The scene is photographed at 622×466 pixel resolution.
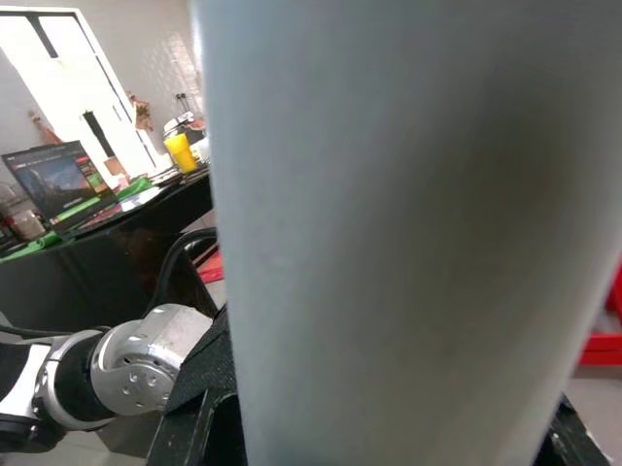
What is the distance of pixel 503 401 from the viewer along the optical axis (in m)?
0.063

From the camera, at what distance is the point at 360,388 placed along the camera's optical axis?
0.062 m

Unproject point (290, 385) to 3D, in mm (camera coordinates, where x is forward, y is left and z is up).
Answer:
(63, 3, -25)

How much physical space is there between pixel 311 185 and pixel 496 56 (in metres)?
0.029

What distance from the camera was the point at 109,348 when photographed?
266 mm

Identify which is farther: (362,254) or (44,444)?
(44,444)

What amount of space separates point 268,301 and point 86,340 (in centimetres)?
28.8

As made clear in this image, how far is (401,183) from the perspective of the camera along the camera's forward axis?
52 mm

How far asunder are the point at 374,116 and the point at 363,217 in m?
0.014

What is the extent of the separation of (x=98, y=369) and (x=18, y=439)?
7.5cm

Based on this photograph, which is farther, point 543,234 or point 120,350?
point 120,350

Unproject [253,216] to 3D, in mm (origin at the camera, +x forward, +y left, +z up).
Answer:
(61, 9, 2)

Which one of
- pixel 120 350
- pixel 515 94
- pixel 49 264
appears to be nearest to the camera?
pixel 515 94

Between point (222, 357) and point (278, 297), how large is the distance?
1.9cm

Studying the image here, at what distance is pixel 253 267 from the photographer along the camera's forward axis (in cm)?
6.3

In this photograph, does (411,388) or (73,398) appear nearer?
(411,388)

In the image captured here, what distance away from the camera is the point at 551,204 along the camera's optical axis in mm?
53

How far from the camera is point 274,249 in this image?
0.198 feet

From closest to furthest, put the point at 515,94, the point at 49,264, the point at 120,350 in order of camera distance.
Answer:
the point at 515,94 < the point at 120,350 < the point at 49,264

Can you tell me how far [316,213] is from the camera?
56 mm

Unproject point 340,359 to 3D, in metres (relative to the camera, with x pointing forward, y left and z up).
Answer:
(0.060, -0.005, -0.020)

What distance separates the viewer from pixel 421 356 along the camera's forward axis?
5.9 centimetres

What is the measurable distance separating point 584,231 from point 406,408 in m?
0.037
